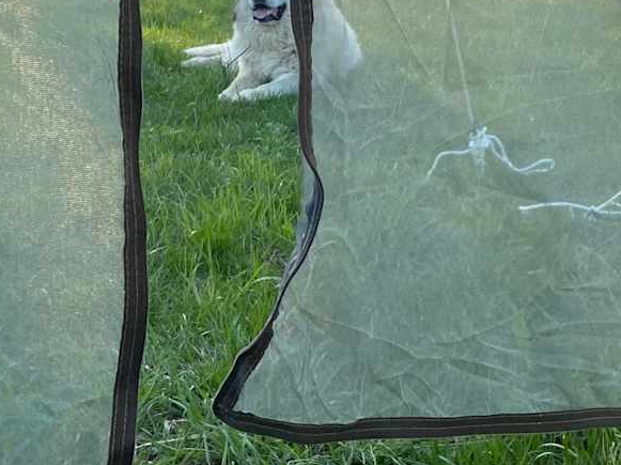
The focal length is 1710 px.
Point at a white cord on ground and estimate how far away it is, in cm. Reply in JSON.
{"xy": [495, 151], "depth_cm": 415.7}
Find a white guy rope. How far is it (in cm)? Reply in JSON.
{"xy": [619, 196], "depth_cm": 429.0}
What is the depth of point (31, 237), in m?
3.576
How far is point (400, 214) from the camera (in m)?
4.092
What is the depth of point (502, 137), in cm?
416.2
